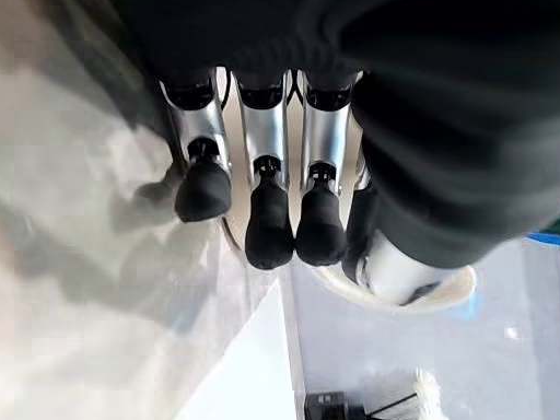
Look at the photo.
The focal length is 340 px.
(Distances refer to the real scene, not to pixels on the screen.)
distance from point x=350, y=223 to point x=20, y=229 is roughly 105 mm
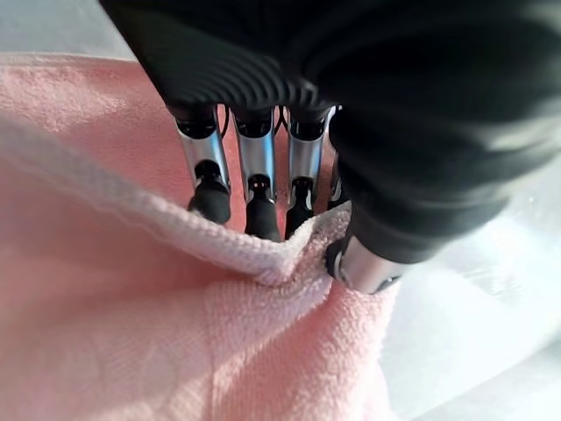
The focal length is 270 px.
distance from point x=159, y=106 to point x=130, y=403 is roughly 216 mm
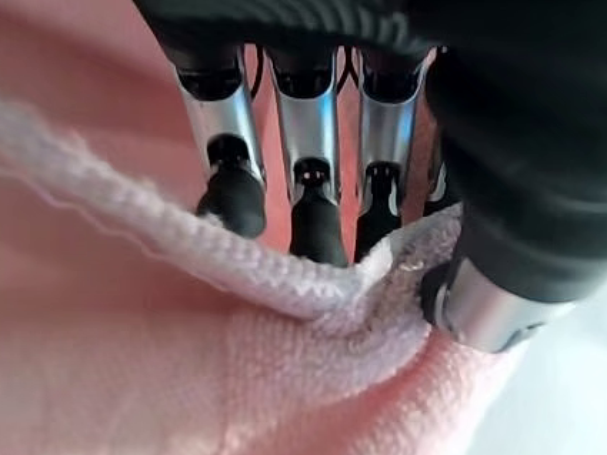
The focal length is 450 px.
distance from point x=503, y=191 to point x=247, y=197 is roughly 95 mm
